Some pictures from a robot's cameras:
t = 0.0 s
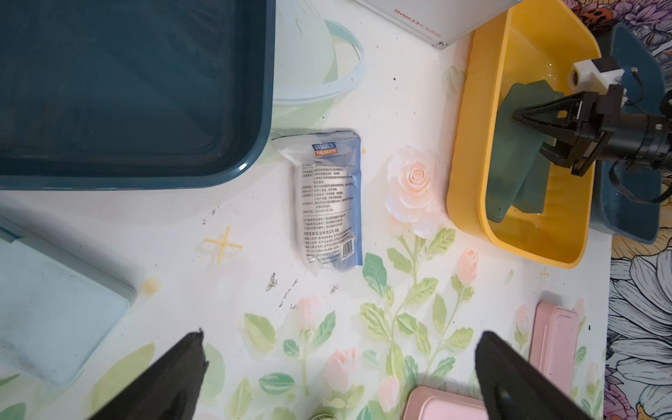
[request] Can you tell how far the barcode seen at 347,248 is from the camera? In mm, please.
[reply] 296
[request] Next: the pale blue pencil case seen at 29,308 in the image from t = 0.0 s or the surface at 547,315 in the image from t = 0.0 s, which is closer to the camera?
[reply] pale blue pencil case seen at 29,308 in the image from t = 0.0 s
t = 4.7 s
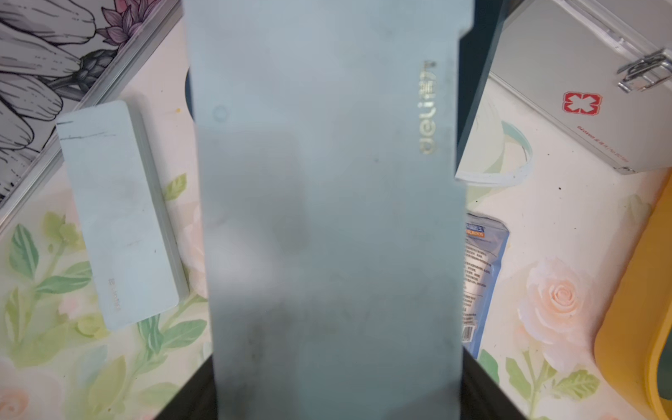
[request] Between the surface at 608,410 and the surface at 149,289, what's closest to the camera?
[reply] surface at 149,289
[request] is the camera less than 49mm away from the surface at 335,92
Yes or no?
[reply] no
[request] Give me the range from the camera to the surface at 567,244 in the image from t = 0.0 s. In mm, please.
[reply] 432
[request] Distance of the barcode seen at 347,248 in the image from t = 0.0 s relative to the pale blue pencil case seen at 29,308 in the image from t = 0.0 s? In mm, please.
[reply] 239
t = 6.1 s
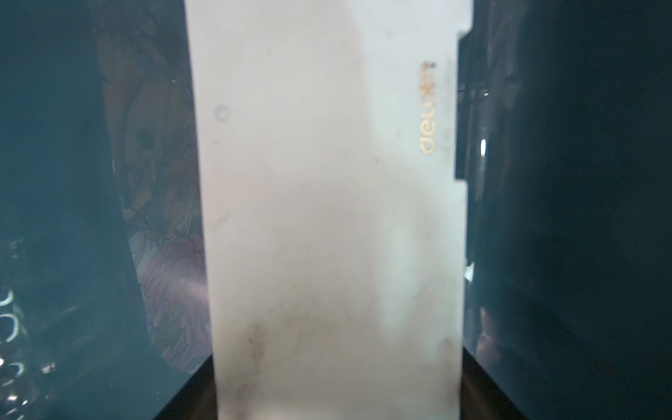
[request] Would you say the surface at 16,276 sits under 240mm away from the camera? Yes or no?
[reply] yes
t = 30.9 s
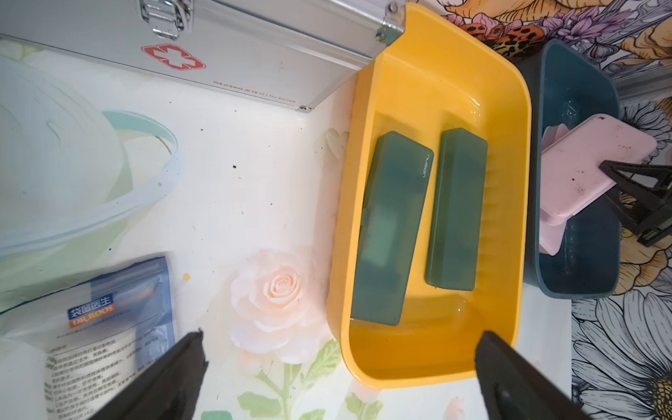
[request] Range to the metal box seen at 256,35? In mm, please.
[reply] 170
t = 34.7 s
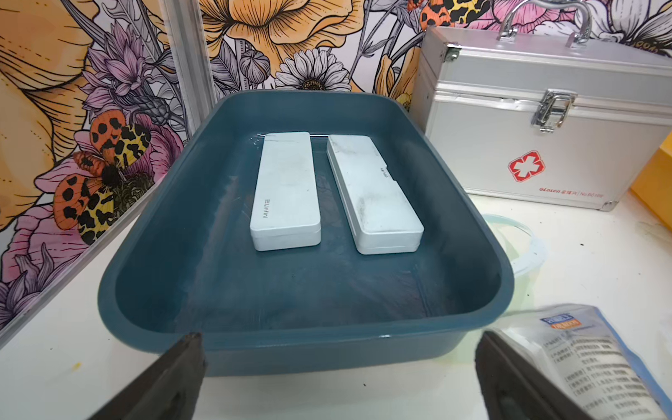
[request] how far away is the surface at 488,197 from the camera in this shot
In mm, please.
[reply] 357
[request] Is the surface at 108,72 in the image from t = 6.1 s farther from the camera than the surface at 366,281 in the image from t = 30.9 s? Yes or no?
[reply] no
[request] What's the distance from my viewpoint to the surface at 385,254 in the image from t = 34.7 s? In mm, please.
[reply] 272
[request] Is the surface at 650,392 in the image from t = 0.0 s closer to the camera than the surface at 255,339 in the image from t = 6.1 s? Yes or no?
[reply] no
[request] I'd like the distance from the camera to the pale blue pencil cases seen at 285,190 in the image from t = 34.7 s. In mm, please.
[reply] 292
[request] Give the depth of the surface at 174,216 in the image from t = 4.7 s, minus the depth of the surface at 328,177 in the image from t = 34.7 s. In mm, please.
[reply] -67
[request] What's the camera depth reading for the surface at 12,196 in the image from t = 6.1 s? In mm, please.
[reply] 116
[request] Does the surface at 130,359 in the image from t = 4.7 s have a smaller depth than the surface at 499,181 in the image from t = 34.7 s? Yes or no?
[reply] yes
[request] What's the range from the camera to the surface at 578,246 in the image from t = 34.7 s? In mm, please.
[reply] 298
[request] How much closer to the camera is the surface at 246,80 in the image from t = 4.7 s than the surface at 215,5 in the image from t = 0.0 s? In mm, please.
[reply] 189
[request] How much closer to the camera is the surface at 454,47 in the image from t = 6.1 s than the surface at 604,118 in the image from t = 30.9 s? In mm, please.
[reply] 355
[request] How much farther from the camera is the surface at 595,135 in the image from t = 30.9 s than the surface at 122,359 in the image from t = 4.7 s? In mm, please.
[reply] 127
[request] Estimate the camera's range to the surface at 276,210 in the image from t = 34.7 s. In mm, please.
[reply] 267
